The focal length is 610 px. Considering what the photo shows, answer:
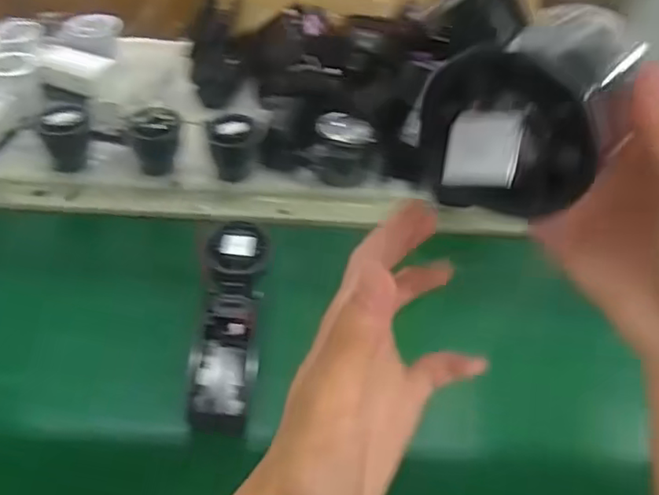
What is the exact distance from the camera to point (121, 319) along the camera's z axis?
0.506 metres

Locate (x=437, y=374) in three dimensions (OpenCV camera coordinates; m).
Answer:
(0.049, 0.060, 0.307)

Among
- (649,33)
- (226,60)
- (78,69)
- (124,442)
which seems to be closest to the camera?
(124,442)

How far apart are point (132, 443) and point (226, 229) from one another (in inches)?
7.77

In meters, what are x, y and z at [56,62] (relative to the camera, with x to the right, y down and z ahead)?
(-0.294, -0.197, 0.607)

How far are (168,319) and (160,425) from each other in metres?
0.090

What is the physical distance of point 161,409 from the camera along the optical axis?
51.7 cm

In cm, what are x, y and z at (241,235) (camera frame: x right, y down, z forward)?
(-7.6, -1.0, 49.5)

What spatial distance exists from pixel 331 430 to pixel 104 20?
2.115ft

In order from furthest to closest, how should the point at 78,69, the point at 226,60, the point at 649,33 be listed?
the point at 649,33
the point at 226,60
the point at 78,69

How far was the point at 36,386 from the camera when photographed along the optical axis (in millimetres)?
458

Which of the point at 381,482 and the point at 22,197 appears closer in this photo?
the point at 381,482

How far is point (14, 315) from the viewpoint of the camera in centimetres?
45.8

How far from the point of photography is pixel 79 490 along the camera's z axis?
0.468 meters

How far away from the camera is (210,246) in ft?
1.579

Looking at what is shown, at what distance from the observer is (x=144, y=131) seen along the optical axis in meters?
0.554

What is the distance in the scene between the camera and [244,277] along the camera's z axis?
19.27 inches

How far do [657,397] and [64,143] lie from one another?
50.4cm

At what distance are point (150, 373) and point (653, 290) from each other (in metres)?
0.392

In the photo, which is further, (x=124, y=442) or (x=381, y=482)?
(x=124, y=442)

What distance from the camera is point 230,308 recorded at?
474 millimetres

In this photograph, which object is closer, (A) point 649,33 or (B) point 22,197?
(B) point 22,197

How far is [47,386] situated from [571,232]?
0.396 metres
